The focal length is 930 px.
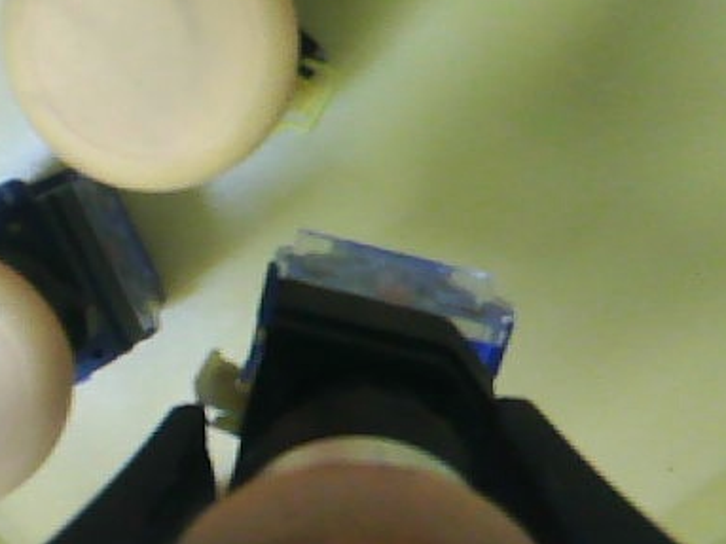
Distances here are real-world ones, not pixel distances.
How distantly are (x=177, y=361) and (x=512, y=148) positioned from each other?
0.287 feet

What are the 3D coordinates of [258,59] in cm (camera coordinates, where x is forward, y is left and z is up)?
(12.2, 1.4, 2.8)

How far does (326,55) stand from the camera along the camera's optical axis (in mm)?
195

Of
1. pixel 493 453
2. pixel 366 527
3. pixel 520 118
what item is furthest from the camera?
pixel 520 118

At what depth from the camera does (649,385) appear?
0.696ft

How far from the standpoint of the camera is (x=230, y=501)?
82mm

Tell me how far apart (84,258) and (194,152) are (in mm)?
53

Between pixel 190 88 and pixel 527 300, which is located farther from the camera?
pixel 527 300

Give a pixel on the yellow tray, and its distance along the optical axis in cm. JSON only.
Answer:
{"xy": [656, 110], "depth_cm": 19.9}

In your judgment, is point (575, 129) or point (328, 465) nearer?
point (328, 465)

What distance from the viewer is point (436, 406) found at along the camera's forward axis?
0.110 metres

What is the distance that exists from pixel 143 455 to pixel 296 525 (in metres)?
0.030

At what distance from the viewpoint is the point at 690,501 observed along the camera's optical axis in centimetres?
21.8

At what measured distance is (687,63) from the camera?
0.197 metres

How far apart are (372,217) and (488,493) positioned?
10.2cm

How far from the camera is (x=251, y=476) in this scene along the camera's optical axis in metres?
0.090

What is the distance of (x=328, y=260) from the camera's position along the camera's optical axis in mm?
136

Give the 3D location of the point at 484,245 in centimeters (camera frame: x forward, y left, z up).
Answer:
(20.5, -2.7, 0.6)
